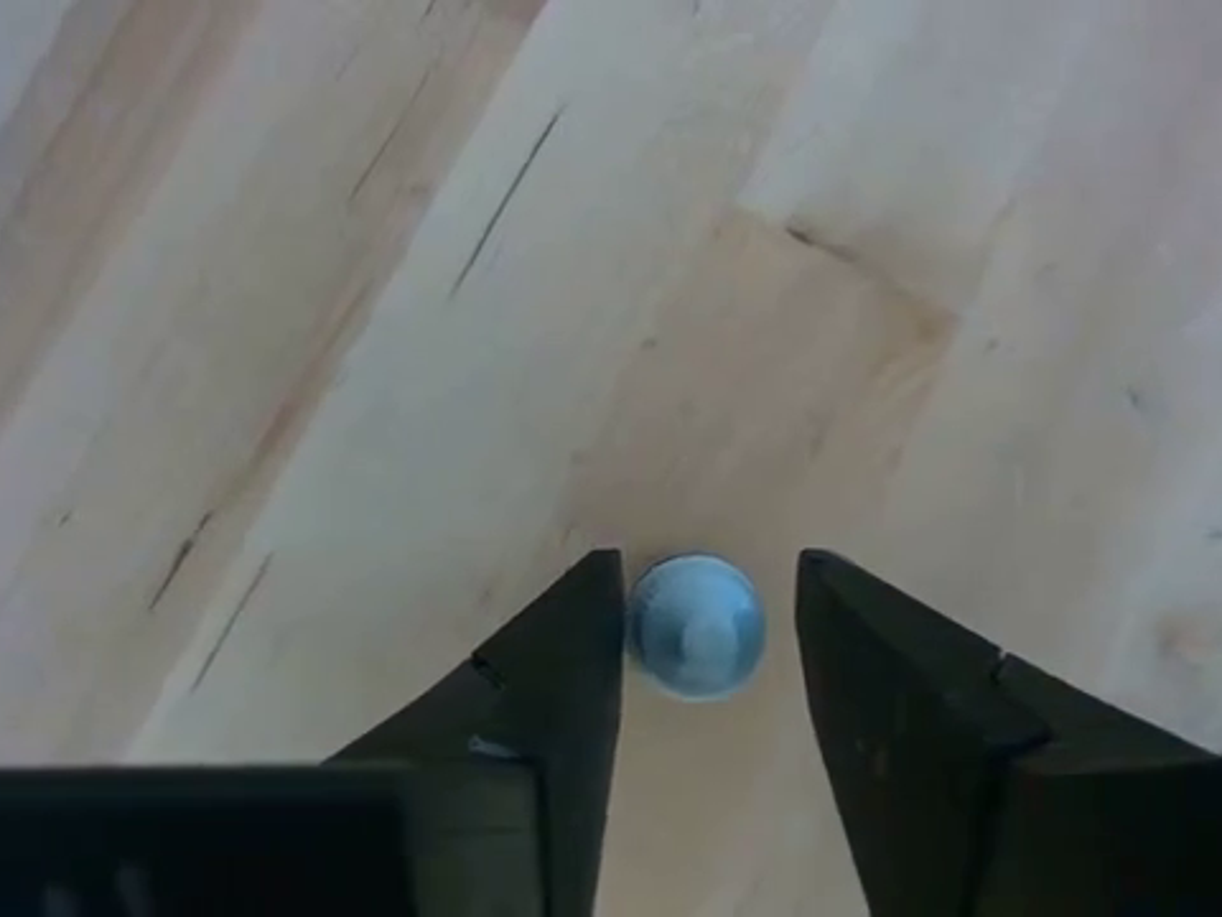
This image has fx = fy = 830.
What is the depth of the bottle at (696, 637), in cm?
11.6
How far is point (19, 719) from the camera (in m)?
0.13
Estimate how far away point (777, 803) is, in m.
0.13
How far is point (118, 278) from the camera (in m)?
0.14
